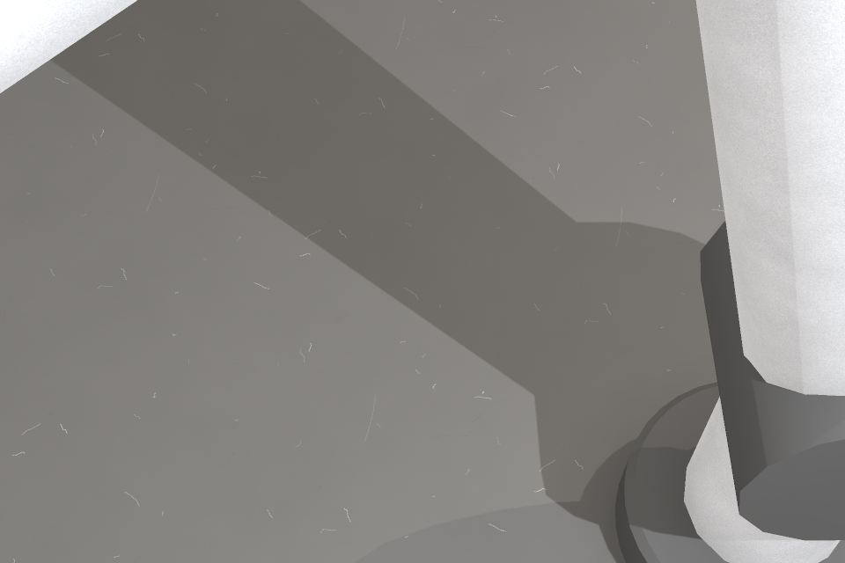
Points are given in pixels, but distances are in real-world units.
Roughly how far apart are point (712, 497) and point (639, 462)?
0.181ft

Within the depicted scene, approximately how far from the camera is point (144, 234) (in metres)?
0.818

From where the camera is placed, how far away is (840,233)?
45.8 cm

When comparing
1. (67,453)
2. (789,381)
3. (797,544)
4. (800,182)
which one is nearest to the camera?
(800,182)

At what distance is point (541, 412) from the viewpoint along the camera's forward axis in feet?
2.537

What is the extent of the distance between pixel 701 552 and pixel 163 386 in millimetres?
278

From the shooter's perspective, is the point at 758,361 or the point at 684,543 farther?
the point at 684,543

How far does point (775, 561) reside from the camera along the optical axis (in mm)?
682

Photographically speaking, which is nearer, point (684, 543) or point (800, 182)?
point (800, 182)

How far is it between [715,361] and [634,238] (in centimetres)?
21.8

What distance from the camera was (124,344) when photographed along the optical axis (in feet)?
2.564

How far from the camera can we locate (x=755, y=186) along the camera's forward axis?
457 mm

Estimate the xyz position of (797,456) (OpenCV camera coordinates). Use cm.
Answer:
(13.5, 6.3, 55.0)

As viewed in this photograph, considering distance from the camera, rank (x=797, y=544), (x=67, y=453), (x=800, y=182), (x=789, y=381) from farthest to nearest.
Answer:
(x=67, y=453) → (x=797, y=544) → (x=789, y=381) → (x=800, y=182)

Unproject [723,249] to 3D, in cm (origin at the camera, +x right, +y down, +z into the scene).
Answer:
(12.1, -1.3, 61.2)

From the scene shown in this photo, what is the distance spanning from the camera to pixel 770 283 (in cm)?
50.2

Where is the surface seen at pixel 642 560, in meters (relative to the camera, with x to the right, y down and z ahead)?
(0.102, 0.129, 0.705)

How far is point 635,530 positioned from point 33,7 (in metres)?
0.522

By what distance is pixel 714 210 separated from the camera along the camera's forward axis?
84.7cm

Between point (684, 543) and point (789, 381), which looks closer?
point (789, 381)

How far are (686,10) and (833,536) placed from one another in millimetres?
409

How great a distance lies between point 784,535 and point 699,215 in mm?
270

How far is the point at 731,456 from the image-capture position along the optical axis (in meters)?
0.600
